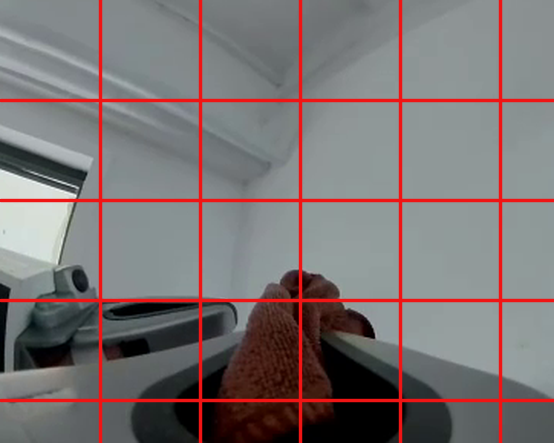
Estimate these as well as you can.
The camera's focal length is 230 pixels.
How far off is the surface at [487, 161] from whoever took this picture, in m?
The estimated depth of the surface at [487, 161] from the camera is 0.58m.

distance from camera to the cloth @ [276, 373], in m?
The cloth @ [276, 373] is at a depth of 0.07m.

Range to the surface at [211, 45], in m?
The range from the camera to the surface at [211, 45] is 1.65m.

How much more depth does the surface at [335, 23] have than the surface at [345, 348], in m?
From the viewpoint, the surface at [335, 23] is farther than the surface at [345, 348] by approximately 1.52m.

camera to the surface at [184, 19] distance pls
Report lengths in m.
The surface at [184, 19] lies at roughly 1.50m from the camera.

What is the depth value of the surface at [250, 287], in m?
By my estimate, the surface at [250, 287] is 1.43m from the camera.

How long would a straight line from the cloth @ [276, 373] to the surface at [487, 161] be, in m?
The cloth @ [276, 373] and the surface at [487, 161] are 0.90m apart.

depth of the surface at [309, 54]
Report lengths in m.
Measured from the camera, the surface at [309, 54] is 1.75m away.

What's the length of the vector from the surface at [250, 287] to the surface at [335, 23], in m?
The direct distance between the surface at [250, 287] and the surface at [335, 23] works out to 2.25m.

